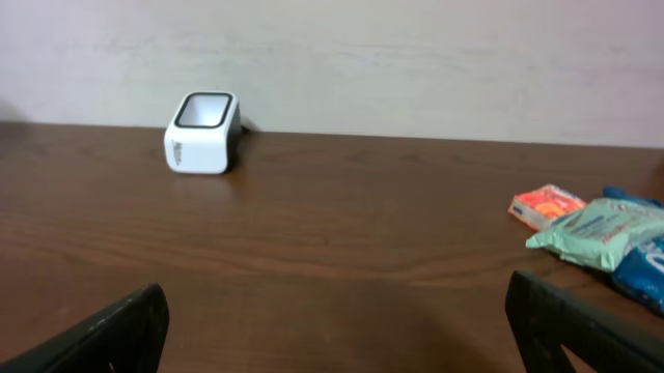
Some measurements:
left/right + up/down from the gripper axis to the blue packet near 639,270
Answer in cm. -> 27.9 centimetres right; 12.5 centimetres down
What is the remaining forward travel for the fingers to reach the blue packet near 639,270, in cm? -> ~17.2 centimetres
